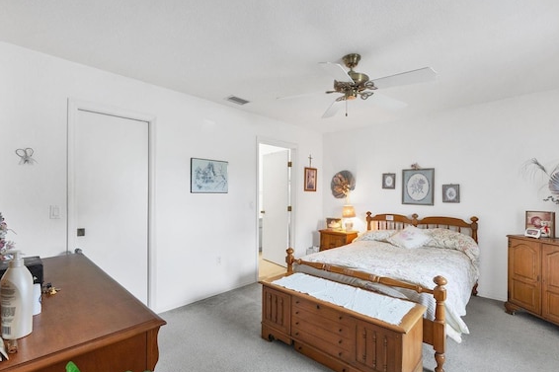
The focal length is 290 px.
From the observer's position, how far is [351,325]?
6.59ft

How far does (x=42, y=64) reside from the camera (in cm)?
252

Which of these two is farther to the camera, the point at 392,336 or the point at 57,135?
the point at 57,135

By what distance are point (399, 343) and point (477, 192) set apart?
288 centimetres

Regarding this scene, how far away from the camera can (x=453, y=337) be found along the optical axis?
2.10 metres

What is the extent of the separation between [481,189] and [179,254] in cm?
393

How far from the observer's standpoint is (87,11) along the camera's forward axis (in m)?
1.93

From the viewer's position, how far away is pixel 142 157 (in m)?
3.15

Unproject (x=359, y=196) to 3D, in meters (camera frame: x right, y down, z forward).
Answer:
(1.40, 0.19, 4.96)

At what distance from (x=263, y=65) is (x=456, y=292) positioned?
2621 mm

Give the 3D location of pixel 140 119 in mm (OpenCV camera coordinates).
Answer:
(-1488, -707, 3123)

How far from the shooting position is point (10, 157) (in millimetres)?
2354

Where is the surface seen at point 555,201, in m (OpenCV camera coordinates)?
(2.99, 0.17, 3.04)

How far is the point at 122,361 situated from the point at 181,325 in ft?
6.76

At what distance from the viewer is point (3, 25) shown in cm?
209

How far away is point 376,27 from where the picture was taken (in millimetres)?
2031

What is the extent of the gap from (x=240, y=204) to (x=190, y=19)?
2501 mm

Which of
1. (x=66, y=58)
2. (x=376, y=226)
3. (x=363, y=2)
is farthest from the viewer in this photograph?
(x=376, y=226)

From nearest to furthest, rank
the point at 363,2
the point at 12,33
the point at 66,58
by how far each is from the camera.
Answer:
the point at 363,2, the point at 12,33, the point at 66,58

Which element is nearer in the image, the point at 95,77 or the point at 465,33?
the point at 465,33

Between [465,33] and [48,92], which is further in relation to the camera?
[48,92]

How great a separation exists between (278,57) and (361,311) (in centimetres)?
215

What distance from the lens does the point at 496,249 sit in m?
3.59
